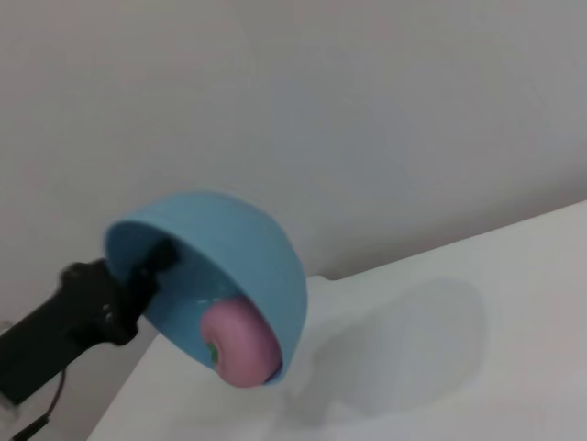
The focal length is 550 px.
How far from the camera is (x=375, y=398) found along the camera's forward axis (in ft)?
1.466

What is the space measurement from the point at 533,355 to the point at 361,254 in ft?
0.840

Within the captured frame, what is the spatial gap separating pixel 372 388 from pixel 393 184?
0.617ft

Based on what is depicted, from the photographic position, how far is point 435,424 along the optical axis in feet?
1.270

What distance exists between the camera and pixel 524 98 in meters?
0.425

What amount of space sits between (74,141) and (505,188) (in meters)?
0.450

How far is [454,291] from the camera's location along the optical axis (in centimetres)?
47.6

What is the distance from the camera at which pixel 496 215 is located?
20.37 inches

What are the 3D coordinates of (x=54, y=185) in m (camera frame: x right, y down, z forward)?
(-0.299, -0.045, 0.683)

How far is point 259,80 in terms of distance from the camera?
1.601 feet

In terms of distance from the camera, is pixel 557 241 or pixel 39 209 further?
pixel 39 209

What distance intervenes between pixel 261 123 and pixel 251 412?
28.2 cm

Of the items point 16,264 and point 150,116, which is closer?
point 150,116

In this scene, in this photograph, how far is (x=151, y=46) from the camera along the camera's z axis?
496mm

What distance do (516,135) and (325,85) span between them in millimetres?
161

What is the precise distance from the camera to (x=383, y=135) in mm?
490

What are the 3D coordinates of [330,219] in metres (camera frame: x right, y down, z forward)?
(0.033, -0.003, 0.586)

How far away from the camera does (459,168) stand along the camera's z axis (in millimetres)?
492

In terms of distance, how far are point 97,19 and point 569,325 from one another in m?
0.443

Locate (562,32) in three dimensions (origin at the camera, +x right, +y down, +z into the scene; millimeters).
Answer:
(179, -129, 381)

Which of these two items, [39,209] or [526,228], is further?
[39,209]
